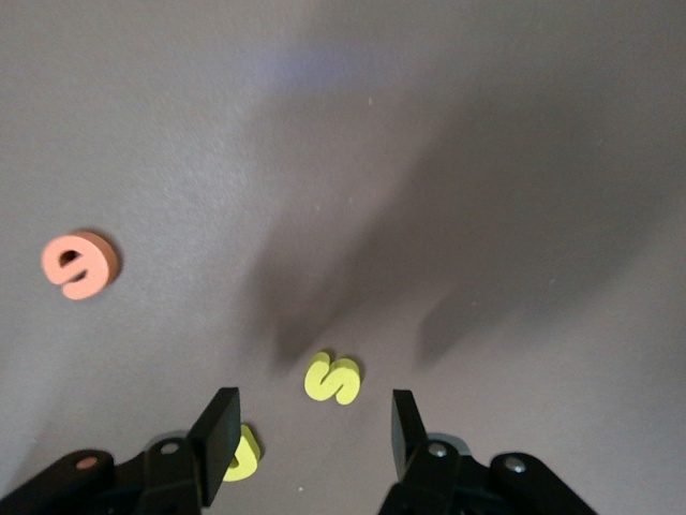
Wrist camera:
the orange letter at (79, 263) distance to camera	16 cm
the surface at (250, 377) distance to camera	19 cm
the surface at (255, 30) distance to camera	15 cm
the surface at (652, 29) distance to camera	15 cm
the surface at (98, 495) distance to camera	10 cm
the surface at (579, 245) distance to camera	17 cm
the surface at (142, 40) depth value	15 cm
